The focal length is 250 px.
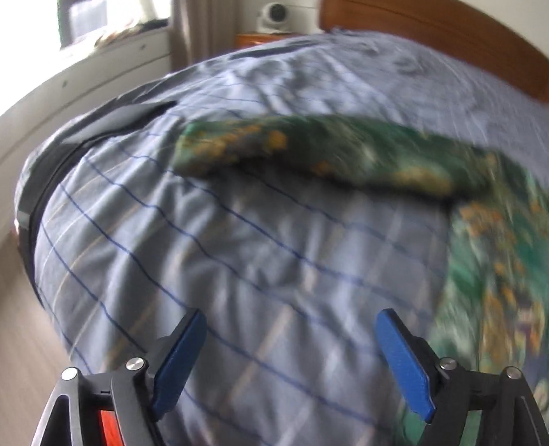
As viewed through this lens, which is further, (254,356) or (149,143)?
(149,143)

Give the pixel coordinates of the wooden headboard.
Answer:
[436, 26]

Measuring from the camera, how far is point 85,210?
0.794ft

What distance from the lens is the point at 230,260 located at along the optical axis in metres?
0.216

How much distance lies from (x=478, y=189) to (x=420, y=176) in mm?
98

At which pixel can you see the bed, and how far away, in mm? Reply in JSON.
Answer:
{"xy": [218, 235], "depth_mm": 231}

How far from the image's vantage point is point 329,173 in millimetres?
279

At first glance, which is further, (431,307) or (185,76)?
(185,76)

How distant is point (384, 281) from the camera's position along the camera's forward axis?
21.2cm

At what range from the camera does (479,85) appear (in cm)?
94.9

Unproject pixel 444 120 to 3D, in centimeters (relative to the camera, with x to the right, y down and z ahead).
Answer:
(42.8, -27.5, 51.0)

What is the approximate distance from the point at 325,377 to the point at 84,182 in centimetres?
36.1

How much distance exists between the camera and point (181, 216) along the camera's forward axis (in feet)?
0.783

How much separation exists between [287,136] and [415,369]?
253mm

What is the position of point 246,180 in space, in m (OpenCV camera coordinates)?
(-0.032, -0.049, 0.287)

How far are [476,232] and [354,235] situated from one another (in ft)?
0.491

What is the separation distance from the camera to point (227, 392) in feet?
0.488

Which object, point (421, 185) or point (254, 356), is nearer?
point (254, 356)

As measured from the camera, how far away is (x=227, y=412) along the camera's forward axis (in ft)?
0.460
